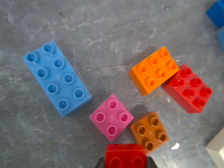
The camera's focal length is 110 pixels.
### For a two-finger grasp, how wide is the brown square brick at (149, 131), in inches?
1.2 in

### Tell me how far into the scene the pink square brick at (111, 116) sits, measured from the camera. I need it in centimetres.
11.1 cm

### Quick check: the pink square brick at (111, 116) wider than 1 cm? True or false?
true

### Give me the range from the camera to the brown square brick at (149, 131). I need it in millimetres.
115 mm

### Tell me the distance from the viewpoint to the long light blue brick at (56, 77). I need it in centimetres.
10.5 cm

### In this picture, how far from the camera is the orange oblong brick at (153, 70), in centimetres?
12.4 cm

